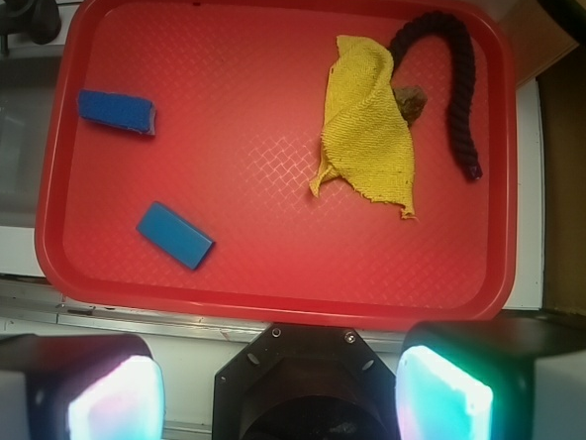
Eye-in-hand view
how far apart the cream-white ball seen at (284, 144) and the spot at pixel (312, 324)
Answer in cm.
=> can't see any cream-white ball
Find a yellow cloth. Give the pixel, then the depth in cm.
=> (367, 138), 29 cm
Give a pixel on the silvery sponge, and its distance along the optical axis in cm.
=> can't see any silvery sponge
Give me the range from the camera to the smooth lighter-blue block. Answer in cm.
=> 28
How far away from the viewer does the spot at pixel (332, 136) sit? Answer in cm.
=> 29
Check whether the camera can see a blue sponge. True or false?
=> true
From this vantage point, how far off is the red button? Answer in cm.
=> not visible
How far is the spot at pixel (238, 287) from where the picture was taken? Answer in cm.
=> 29
